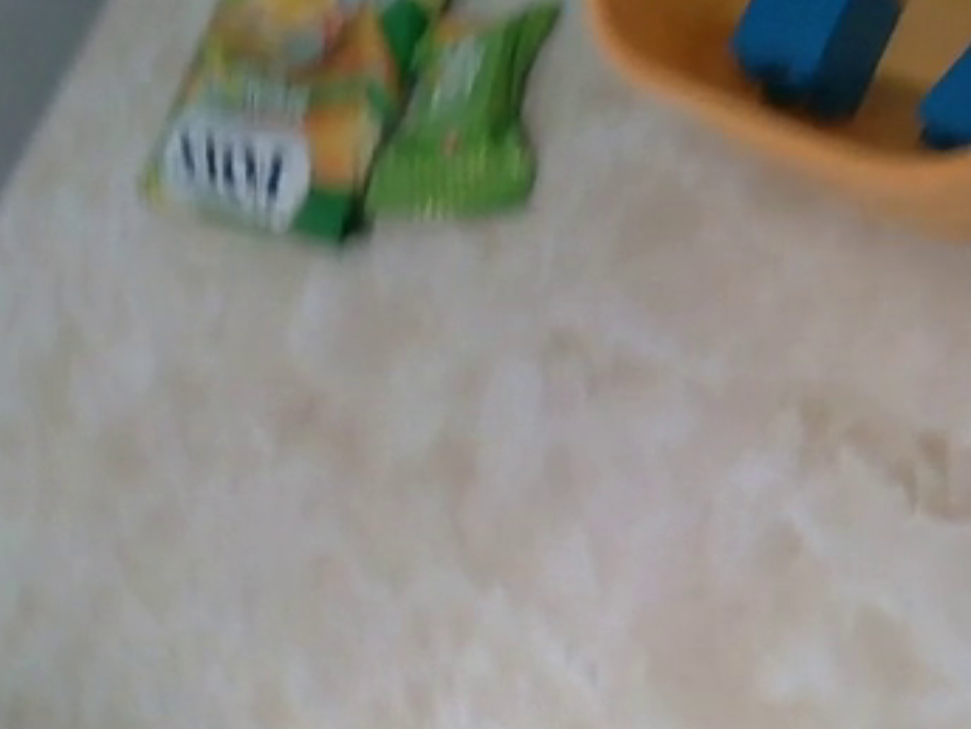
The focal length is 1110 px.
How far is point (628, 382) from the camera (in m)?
0.36
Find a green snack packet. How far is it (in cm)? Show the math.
Position in the image: (458, 156)
Opposite edges: (447, 215), (475, 22)
Span in the image = sqrt((475 - 447)^2 + (215 - 22)^2) = 195 px
Physical span: about 7.1 cm
Depth = focal length * physical span / span in the image = 1110 * 7.1 / 195 = 40.4 cm
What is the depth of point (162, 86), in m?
0.52
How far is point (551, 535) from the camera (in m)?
0.36
